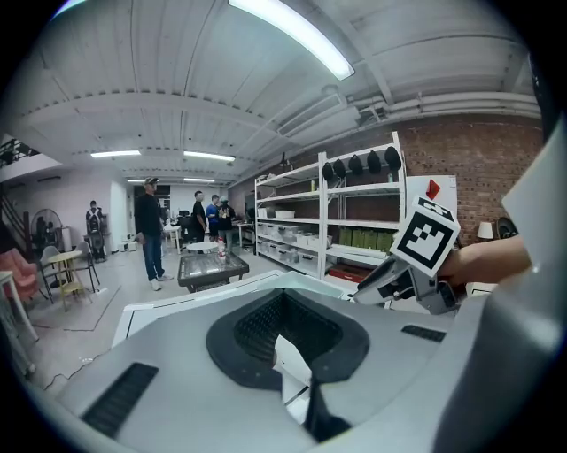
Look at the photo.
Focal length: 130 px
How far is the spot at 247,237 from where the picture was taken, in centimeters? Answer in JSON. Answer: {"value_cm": 524}
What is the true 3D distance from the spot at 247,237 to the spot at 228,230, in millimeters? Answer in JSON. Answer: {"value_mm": 2023}
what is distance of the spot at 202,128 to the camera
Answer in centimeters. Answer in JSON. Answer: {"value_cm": 223}
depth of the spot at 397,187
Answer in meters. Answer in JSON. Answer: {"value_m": 1.08}
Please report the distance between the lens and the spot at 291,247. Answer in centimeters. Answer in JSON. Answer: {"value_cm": 265}
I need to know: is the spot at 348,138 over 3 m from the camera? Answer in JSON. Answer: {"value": false}
